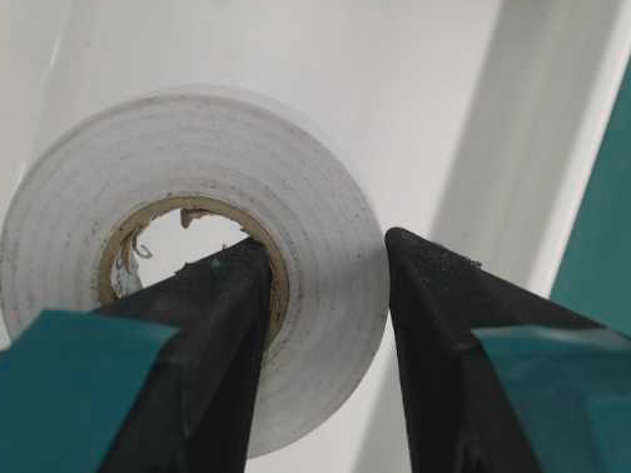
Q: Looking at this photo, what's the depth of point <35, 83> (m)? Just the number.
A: 0.306
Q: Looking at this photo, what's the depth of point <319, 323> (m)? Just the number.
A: 0.133
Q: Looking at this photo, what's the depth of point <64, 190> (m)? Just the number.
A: 0.126
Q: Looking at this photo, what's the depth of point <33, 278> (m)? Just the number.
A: 0.129
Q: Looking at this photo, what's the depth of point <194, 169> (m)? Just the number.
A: 0.124
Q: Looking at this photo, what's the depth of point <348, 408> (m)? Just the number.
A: 0.320
